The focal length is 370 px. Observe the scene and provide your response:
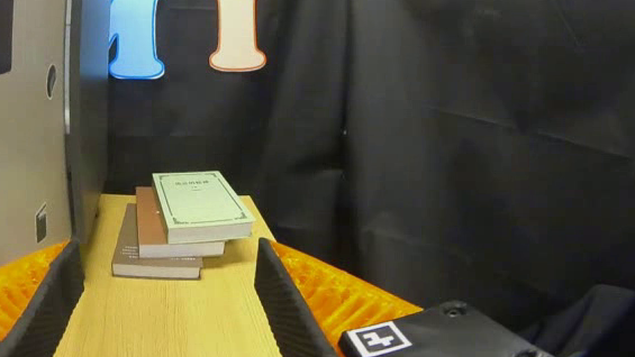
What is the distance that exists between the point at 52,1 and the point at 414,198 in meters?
0.828

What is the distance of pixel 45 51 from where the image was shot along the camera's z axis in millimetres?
257

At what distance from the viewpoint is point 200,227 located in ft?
2.004

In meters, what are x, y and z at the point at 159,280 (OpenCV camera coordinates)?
(-0.261, 0.220, 0.580)

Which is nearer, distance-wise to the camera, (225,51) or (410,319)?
(410,319)

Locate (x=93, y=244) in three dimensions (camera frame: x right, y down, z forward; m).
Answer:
(-0.423, 0.173, 0.607)

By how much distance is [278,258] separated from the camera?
0.138m

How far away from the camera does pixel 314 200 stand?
1078 mm

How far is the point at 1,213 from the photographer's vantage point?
0.185 m

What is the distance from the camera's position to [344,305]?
0.113m

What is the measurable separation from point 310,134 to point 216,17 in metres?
0.446

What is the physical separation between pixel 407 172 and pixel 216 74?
56.5 centimetres

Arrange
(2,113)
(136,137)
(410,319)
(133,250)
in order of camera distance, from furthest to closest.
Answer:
(136,137), (133,250), (2,113), (410,319)

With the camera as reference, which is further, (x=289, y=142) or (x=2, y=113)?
(x=289, y=142)

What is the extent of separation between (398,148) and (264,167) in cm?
41.1

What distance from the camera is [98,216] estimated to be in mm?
699

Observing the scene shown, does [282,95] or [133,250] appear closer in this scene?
[133,250]

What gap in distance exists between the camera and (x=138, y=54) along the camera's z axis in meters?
0.724

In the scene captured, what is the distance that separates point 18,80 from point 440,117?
777 millimetres

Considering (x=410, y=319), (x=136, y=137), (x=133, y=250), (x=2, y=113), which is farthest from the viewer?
(x=136, y=137)

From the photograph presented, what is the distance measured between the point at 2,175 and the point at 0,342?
206 millimetres

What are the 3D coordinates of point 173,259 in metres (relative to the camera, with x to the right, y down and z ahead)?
(-0.246, 0.179, 0.608)

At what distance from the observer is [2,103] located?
17.3 centimetres
